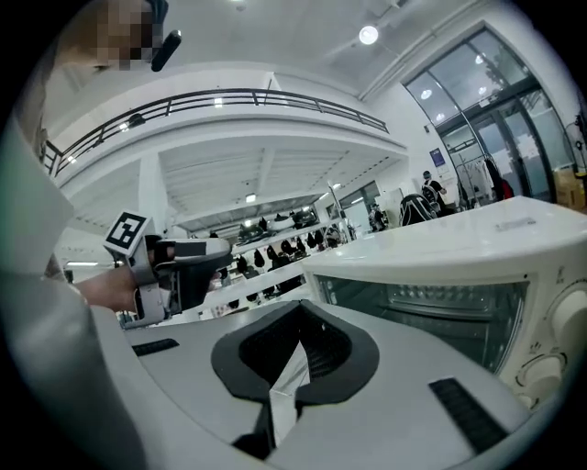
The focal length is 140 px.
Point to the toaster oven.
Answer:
(441, 303)

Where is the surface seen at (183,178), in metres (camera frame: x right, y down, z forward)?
(-1.937, -0.935, 1.791)

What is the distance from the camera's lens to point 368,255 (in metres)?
0.197

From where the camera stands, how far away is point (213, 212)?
118.7cm

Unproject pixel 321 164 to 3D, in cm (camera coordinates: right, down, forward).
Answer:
(47.2, -168.2, 308.9)

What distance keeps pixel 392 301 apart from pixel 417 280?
1.210 feet

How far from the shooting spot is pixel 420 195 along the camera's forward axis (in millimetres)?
1073

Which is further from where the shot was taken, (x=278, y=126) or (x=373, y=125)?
(x=373, y=125)

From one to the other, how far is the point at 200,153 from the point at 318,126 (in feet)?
5.461

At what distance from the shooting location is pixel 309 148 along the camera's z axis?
7.538 feet

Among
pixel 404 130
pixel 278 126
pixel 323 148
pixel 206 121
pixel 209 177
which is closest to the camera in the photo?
pixel 206 121

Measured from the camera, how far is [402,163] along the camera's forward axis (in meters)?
3.161

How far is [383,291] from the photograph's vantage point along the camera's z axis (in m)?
0.388

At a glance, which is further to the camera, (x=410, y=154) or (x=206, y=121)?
(x=410, y=154)

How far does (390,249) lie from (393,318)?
0.295 meters

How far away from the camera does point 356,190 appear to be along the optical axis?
501.2 centimetres

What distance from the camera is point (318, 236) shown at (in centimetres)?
223.9

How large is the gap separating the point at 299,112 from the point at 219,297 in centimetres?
243.6
